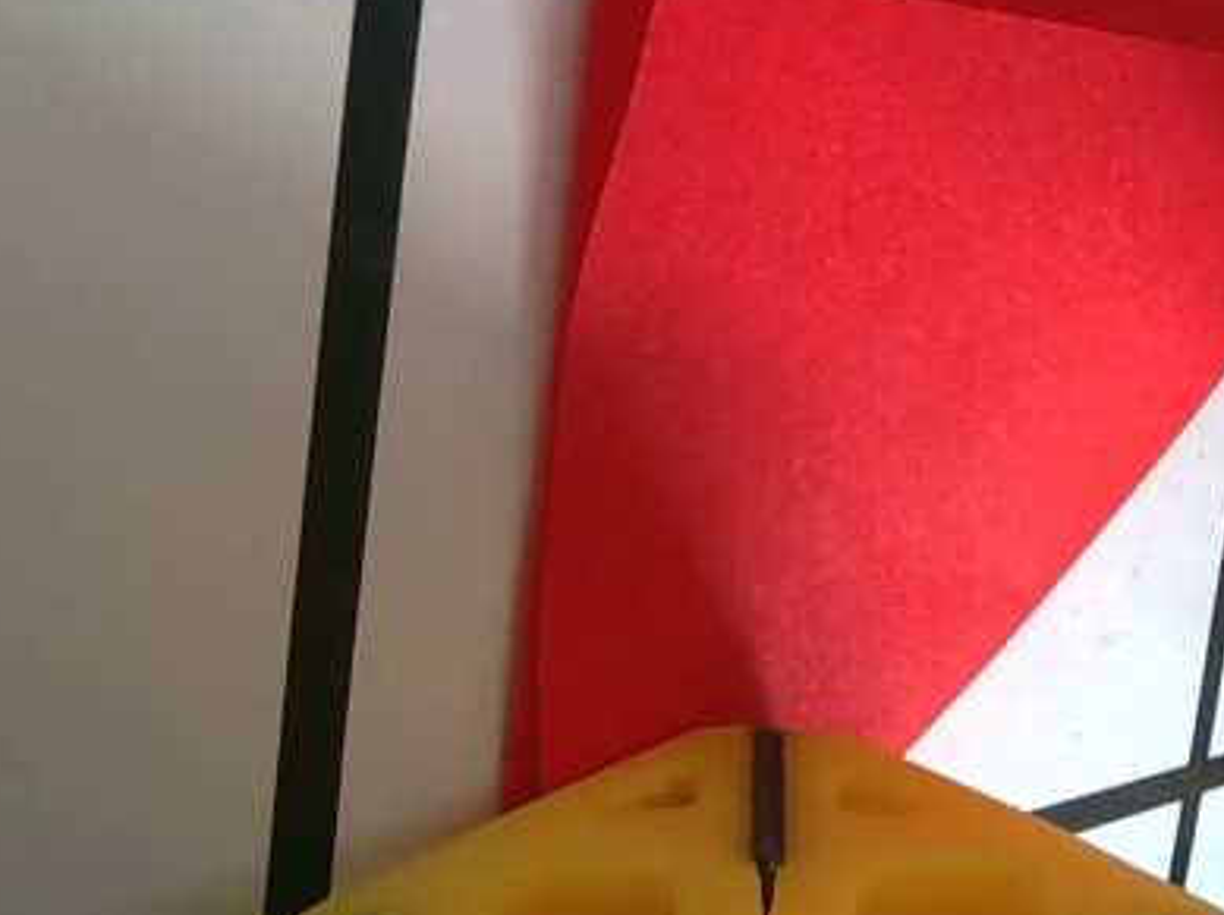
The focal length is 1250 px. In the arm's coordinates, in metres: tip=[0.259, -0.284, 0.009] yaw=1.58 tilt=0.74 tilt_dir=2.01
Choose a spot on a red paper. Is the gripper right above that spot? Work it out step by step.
Red paper: at (1017, 51)
Going straight down, the gripper lands at: (742, 777)
Offset right in the image ~ 0.025 m
Offset up in the image ~ 0.055 m
Image right, in the arm's axes = (cos(yaw), sin(yaw)) = (cos(1.58), sin(1.58)) = (-0.009, 1.000)
Image up, in the arm's axes = (-sin(yaw), cos(yaw)) = (-1.000, -0.009)
Move = offset right * image right + offset up * image up = 0.025 * (-0.009, 1.000) + 0.055 * (-1.000, -0.009) = (-0.055, 0.025) m
Goal = tip + move = (0.259, -0.284) + (-0.055, 0.025) = (0.204, -0.259) m
Distance to move = sqrt((-0.055)**2 + 0.025**2) = 0.060 m
Lined up (within 0.02 m)? 0.060 >= 0.02, so no
